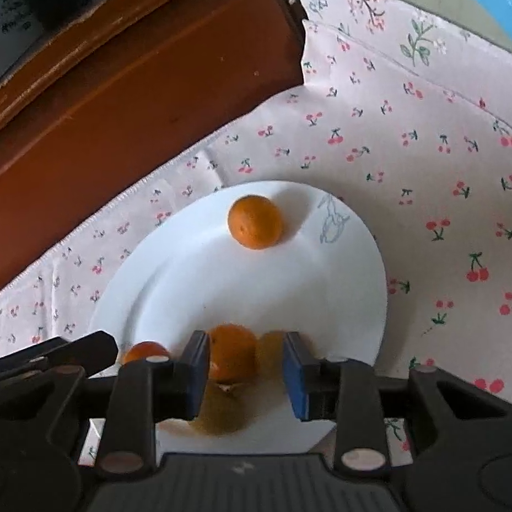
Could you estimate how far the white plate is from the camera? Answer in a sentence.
From the viewpoint of this photo, the white plate is 284 mm away.
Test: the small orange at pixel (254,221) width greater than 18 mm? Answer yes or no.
Yes.
